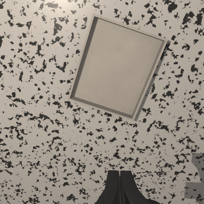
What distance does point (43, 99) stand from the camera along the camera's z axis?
393mm

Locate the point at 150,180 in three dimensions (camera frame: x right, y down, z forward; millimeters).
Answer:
(95, 152, 441)

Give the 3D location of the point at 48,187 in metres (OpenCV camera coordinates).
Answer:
(-0.110, 0.175, 0.459)

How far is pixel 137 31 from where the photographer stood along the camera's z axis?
1.082 feet

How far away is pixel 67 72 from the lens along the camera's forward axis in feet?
1.228

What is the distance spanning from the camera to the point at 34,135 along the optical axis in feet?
1.373

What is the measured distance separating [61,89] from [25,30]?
0.355 feet

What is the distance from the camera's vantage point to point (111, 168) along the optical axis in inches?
17.14

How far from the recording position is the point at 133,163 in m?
0.430

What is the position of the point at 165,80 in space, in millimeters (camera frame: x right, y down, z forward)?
(105, -35, 372)

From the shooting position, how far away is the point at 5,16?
0.348m

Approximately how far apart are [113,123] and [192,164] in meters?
0.171

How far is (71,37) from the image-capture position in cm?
35.5

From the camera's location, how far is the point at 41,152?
430 millimetres
